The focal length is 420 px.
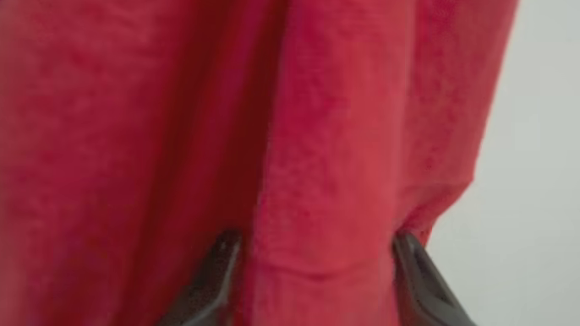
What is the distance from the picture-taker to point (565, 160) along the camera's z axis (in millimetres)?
527

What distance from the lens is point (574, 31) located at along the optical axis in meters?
0.50

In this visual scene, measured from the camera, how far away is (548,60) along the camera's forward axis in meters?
0.53

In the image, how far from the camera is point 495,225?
610 mm

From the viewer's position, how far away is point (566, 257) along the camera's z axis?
0.54 meters
